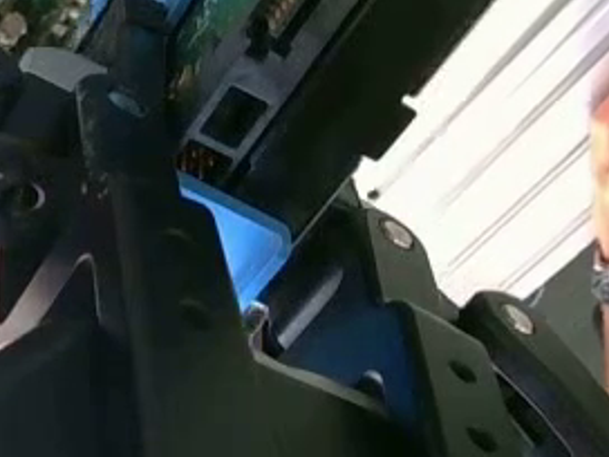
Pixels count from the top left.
Q1. What distance is pixel (556, 260) from the camera at? No need to be exact.
A1. 632mm

Q2. Is it more than 280mm from the camera to pixel (502, 16)? Return a boolean.
A2. true

Q3. Which lies at a shorter distance from the camera: pixel (462, 426) or pixel (549, 269)?
A3. pixel (462, 426)

Q4. In terms of distance to the camera, which is greater: pixel (238, 184) or pixel (404, 184)?
A4. pixel (404, 184)

Q5. Report the depth value at pixel (148, 61). No need to be exact.
A5. 132mm

Q6. Measure how far pixel (148, 61) and pixel (549, 269) are from each other. No need to be exact.
A6. 541mm

